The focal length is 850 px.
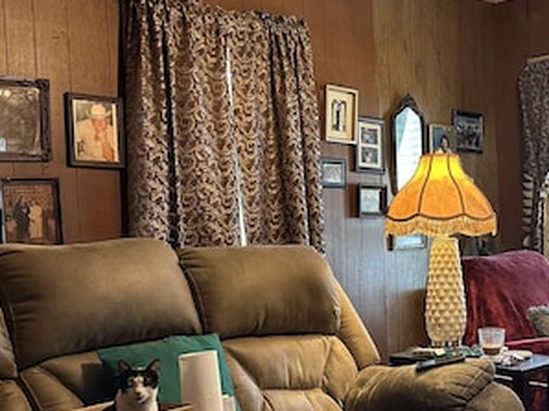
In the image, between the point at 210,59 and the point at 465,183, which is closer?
the point at 465,183

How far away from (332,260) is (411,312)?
0.73 m

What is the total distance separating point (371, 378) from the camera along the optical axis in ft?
9.54

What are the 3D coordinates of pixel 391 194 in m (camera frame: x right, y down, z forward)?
(0.65, -0.06, 4.74)

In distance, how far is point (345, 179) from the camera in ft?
14.7

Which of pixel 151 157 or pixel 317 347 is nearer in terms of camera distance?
pixel 317 347

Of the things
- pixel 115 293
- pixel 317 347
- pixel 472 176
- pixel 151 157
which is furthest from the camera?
pixel 472 176

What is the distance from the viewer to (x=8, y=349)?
92.8 inches

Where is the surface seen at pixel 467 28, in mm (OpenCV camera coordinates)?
(1200, -1096, 5331)

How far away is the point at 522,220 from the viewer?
5.33 metres

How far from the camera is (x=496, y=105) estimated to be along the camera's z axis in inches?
216

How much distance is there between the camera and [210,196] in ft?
12.2

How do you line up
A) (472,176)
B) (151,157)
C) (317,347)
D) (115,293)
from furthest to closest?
(472,176) > (151,157) > (317,347) > (115,293)

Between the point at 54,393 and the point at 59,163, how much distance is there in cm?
126

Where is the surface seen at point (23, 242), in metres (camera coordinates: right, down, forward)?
(-0.93, 0.14, 3.26)

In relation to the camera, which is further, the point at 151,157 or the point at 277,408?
the point at 151,157

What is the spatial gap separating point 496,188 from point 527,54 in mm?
862

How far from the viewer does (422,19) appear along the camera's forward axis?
5.03 m

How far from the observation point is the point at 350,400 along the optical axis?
115 inches

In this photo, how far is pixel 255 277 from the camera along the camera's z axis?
297 centimetres

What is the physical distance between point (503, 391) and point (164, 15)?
2070 mm

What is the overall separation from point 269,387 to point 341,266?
1.64 metres

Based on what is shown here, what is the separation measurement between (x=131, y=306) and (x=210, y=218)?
1171 millimetres
